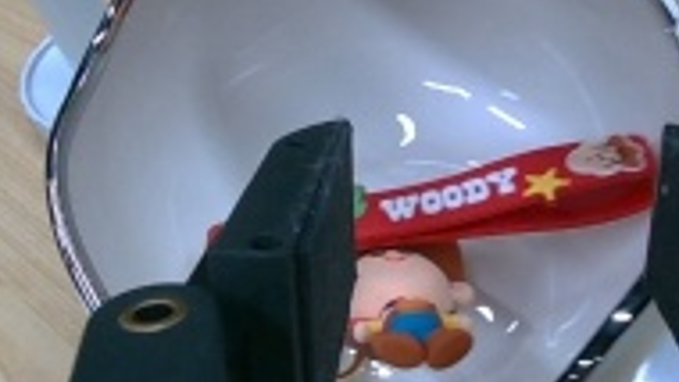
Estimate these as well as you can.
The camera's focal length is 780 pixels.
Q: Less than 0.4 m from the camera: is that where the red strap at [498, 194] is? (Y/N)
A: Y
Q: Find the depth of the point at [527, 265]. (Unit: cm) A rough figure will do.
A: about 18 cm
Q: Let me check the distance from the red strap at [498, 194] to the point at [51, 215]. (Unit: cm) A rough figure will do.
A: about 9 cm
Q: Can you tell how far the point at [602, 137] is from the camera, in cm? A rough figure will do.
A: about 18 cm
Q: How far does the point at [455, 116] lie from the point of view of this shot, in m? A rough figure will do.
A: about 0.21 m
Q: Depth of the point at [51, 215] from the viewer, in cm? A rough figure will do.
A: about 16 cm
